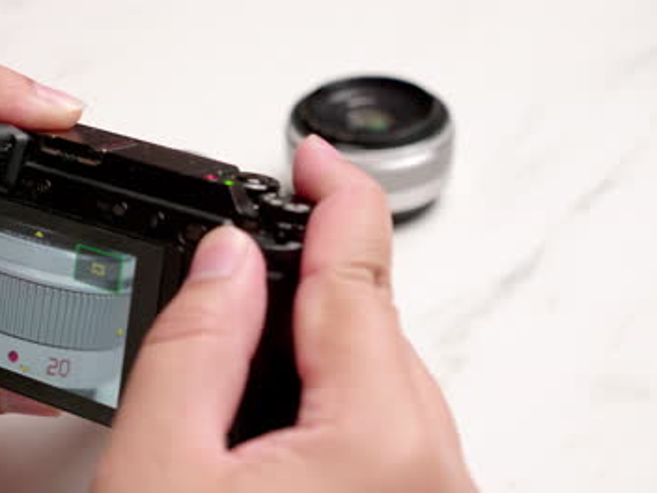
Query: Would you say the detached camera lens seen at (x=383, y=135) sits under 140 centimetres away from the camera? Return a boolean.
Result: True
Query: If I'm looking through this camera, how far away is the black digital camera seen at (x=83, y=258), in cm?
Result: About 45.7 centimetres.
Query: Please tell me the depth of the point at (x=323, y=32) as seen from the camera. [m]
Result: About 0.742 metres.
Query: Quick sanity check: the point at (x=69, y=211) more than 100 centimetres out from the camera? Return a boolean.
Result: False
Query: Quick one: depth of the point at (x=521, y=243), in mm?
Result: About 597 millimetres.
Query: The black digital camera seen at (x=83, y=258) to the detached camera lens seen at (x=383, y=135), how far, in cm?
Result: About 16.9 centimetres.
